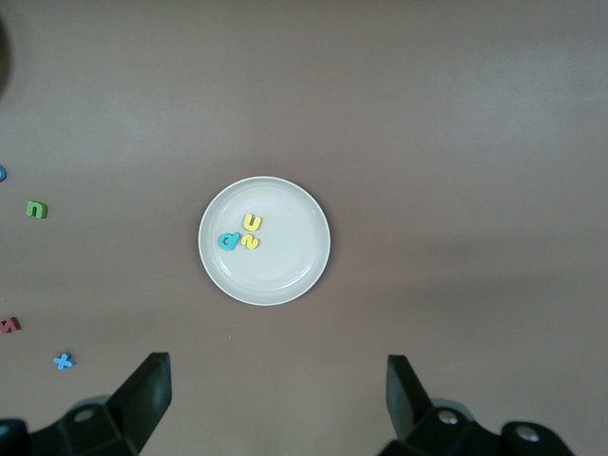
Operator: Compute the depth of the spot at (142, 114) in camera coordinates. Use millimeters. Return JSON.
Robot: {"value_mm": 547}
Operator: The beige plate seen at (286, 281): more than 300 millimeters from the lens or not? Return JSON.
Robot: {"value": true}
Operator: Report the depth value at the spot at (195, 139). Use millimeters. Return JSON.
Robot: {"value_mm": 553}
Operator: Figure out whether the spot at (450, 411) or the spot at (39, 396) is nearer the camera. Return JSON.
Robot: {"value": "spot at (450, 411)"}
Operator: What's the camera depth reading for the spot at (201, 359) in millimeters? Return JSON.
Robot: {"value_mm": 611}
